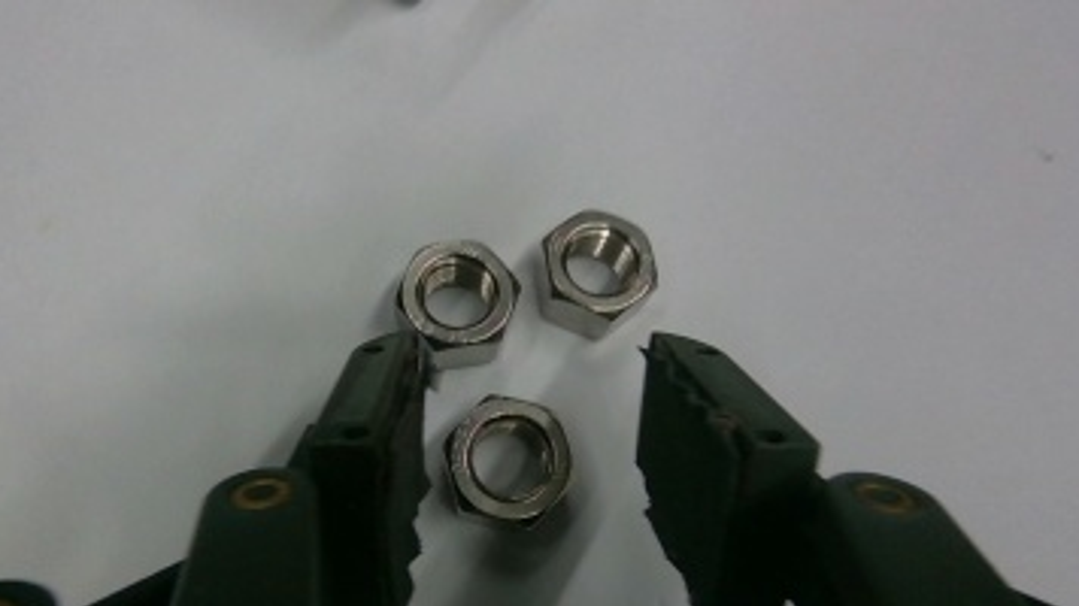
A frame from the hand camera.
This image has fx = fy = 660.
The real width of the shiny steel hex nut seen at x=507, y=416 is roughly 21 mm.
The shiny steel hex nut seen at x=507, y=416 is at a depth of 116 mm.
